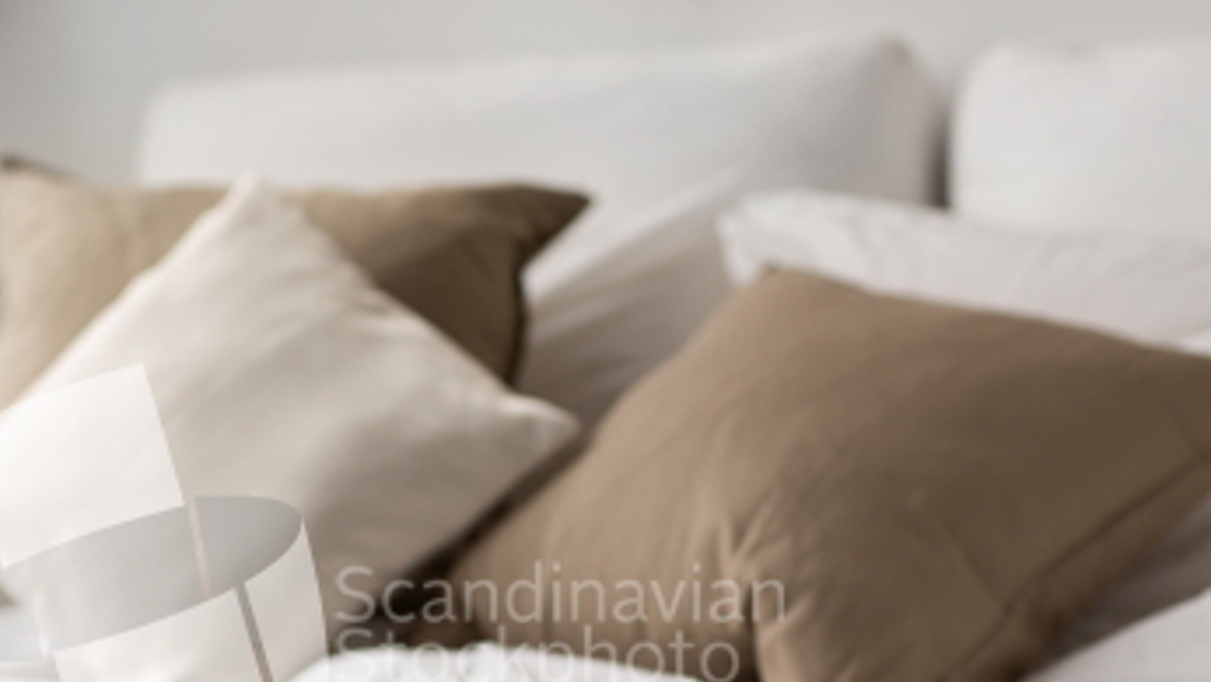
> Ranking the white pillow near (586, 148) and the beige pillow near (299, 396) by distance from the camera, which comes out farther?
the white pillow
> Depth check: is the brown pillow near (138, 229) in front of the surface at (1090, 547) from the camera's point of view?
no
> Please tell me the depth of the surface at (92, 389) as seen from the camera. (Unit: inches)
64.9 in
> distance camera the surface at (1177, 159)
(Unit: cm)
175.2 cm
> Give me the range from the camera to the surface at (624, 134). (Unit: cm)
192.2 cm
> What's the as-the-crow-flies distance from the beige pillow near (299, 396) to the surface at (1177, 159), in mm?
658 mm
